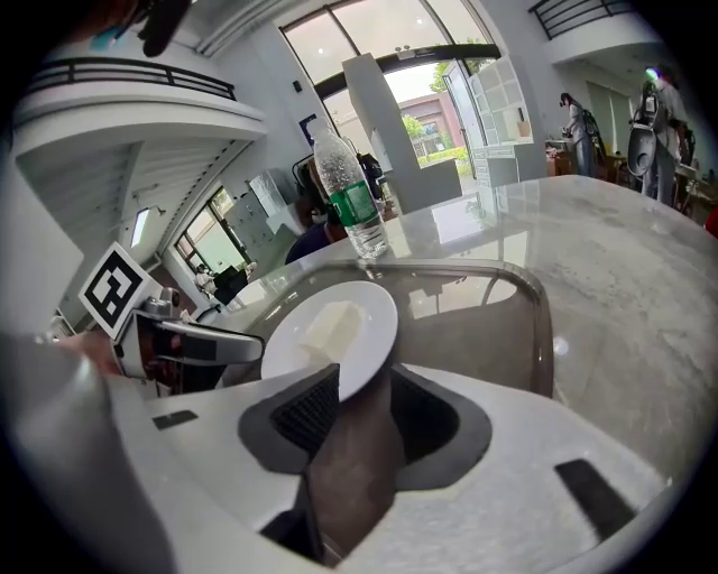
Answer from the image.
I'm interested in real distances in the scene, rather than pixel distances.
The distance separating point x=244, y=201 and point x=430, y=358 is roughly 341.6 cm.
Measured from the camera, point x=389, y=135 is 114.0 cm away.
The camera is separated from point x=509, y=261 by 14.7 cm.
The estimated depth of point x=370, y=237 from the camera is 26.3 cm.
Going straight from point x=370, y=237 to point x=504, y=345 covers 22.2 cm.
